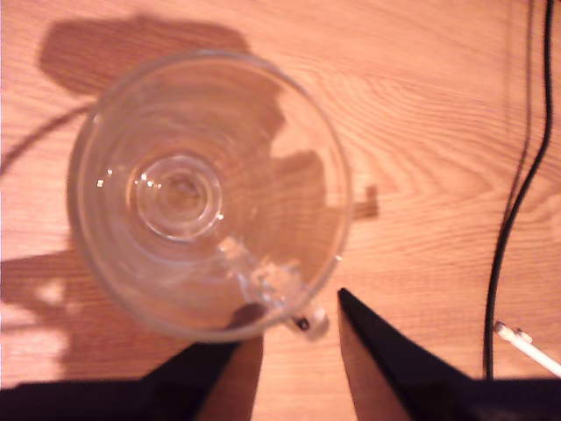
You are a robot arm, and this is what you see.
- Estimate the camera's range to the point at (74, 33). I need it in centimeters. Tell me briefly.
- Roughly 17.8 cm.
- Depth estimate for the point at (209, 225), please. I need it in centimeters. Answer in a sentence.
- Its depth is about 19.7 cm.
- How far back from the lens is the point at (420, 120) (centimeters)? Tell me briefly.
- Roughly 24.7 cm.
- Which of the two, the point at (222, 174) or the point at (460, 103), is further from the camera? Answer in a sentence.
- My answer is the point at (460, 103).
- Report the depth value at the point at (35, 139). I need it in centimeters. Tell me briefly.
- Roughly 17.4 cm from the viewpoint.
